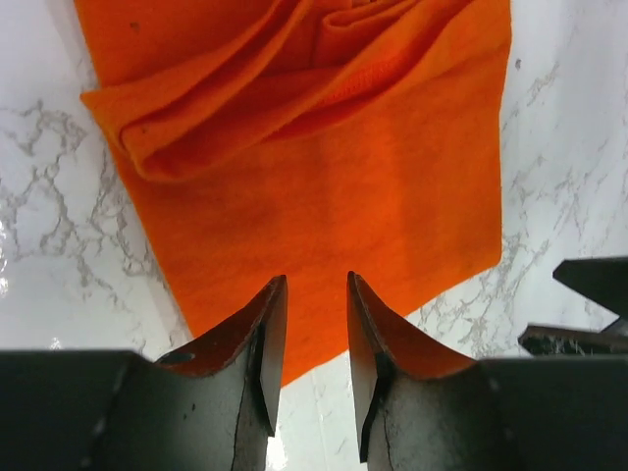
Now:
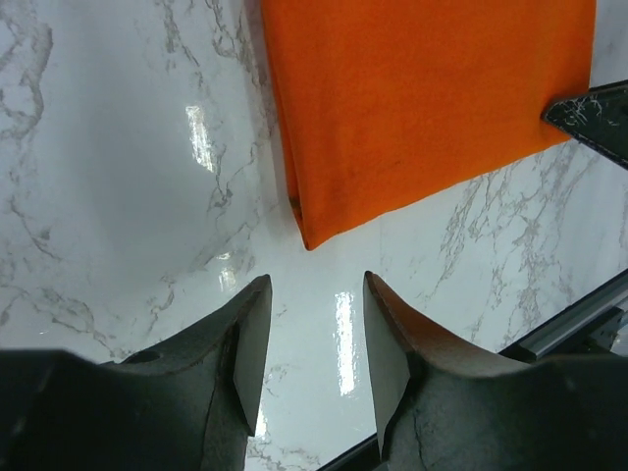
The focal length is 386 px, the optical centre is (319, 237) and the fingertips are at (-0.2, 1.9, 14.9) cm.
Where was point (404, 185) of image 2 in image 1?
[316, 354]
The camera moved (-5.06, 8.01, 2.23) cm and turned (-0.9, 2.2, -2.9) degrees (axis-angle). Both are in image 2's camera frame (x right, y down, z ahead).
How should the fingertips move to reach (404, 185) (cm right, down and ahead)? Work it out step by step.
Same point in image 1: (316, 354)
Lens distortion: small
With the camera's turn undone = (316, 354) rotated by (0.9, -2.2, 2.9) degrees = (295, 347)
Shift in y = 347 - 185 = 162 px
Pixels from centre = 347 - 237 = 110 px
Depth = (focal length * move down - pixels from centre * move ahead) / shift = (386 * 8.01 - 110 * 2.23) / 162 = (3091.86 - 245.3) / 162 = 2846.56 / 162 = 17.6 cm
Right of the camera = (x - centre x) * depth / focal length = (404 - 319) * 17.6 / 386 = 3.9 cm
Down from the camera = (y - centre y) * depth / focal length = (185 - 237) * 17.6 / 386 = -2.4 cm
Offset = (right, down, depth) - fingertips = (3.9, -2.4, 17.6) - (-0.2, 1.9, 14.9) = (4.1, -4.3, 2.7) cm
Is that point where the fingertips would close? no
